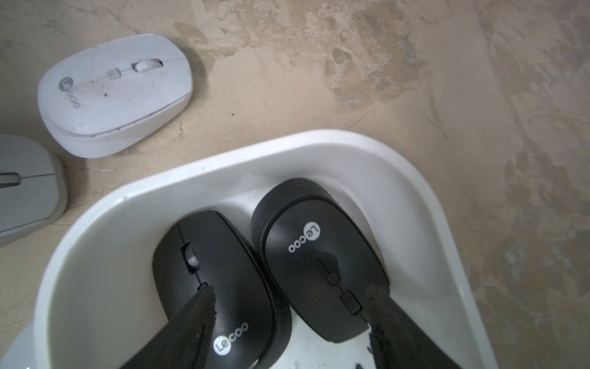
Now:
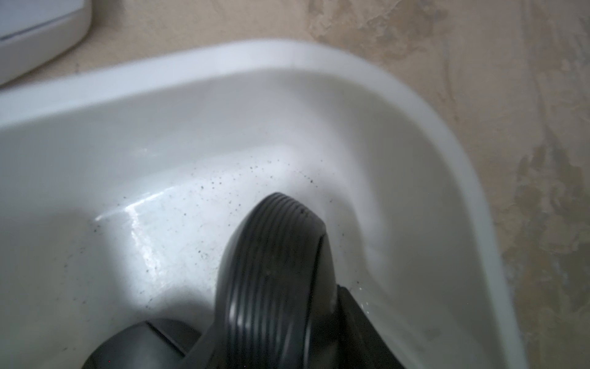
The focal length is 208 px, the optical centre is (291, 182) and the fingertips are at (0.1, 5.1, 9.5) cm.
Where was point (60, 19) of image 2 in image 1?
[175, 102]
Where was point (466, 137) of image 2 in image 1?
[455, 149]
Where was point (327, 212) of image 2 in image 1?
[348, 208]
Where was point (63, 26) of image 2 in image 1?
[176, 105]
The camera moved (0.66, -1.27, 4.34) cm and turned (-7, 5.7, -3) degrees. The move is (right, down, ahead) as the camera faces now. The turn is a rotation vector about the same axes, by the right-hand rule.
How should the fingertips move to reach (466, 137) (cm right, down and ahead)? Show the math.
Same point in image 1: (455, 149)
Lens distortion: small
Corrected for the turn = (455, 149) rotated by (7, -5.7, 3) degrees = (429, 133)
Shift in x = 429 - 466 = -37 px
Pixels from centre = 429 - 291 = 138 px
Depth = (focal length × move right - pixels from centre × move ahead) / shift = (208 × 0.66 - 138 × 4.34) / (-37) = (137.28 - 598.92) / (-37) = -461.64 / (-37) = 12.5 cm
Right of the camera = (x - centre x) × depth / focal length = (466 - 291) × 12.5 / 208 = 10.5 cm
Down from the camera = (y - centre y) × depth / focal length = (137 - 182) × 12.5 / 208 = -2.7 cm
Offset = (right, down, depth) - fingertips = (10.5, -2.7, 12.5) - (0.1, 5.1, 9.5) = (10.4, -7.8, 3.0) cm
Is that point where the fingertips would close? no
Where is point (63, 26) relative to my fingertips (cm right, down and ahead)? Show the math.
Same point in image 1: (176, 105)
Lens distortion: small
Corrected for the turn = (176, 105) rotated by (7, -5.7, 3) degrees = (145, 61)
Shift in x = 145 - 63 = 82 px
Pixels from centre = 145 - 291 = -146 px
Depth = (focal length × move right - pixels from centre × move ahead) / shift = (208 × 0.66 - (-146) × 4.34) / 82 = (137.28 - (-633.64)) / 82 = 770.92 / 82 = 9.4 cm
Right of the camera ≈ -10.4 cm
Down from the camera ≈ -6.6 cm
Offset = (right, down, depth) - fingertips = (-10.4, -6.6, 9.4) - (0.1, 5.1, 9.5) = (-10.5, -11.7, -0.1) cm
Is that point where the fingertips would close? no
